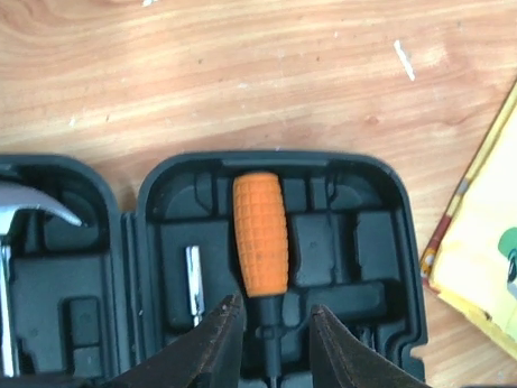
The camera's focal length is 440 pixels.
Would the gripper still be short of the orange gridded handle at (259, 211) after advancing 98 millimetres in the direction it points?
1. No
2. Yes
1.
